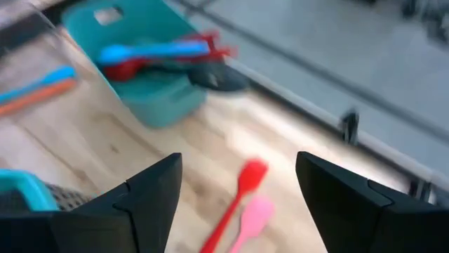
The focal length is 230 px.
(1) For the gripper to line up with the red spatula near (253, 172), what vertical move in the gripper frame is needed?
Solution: down 168 mm
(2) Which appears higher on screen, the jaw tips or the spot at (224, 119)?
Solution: the spot at (224, 119)
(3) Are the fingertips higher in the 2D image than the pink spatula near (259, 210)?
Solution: yep
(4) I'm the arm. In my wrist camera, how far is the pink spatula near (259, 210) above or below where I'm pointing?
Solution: down 209 mm
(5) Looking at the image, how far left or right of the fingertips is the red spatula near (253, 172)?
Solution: right 43 mm
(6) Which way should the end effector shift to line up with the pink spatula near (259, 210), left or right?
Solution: right
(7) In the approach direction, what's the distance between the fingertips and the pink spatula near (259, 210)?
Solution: roughly 206 mm
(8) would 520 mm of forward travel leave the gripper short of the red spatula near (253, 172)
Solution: nope
